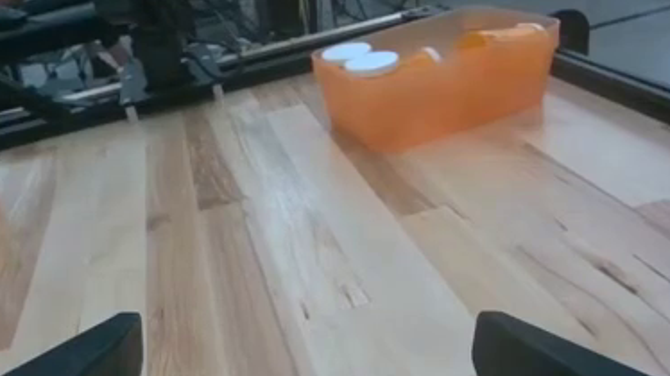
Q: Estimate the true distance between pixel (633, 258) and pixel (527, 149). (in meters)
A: 0.152 m
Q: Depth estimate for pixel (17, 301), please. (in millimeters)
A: 374 mm
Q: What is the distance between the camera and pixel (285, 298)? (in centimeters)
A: 34.4 cm
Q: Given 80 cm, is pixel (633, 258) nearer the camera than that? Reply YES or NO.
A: YES
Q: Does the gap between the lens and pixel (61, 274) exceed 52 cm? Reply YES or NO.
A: NO
